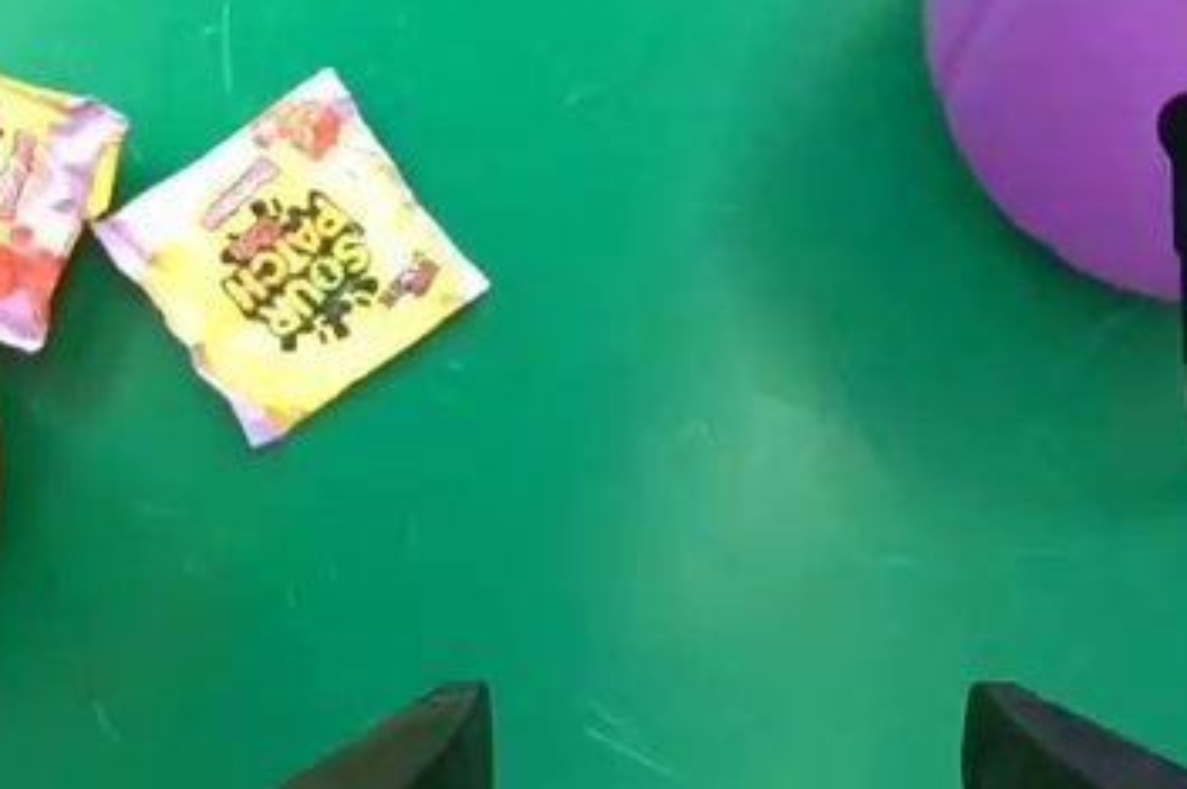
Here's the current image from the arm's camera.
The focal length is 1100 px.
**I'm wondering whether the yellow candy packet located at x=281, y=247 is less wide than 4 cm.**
no

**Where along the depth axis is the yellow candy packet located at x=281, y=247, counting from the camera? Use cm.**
Roughly 29.7 cm from the viewpoint.

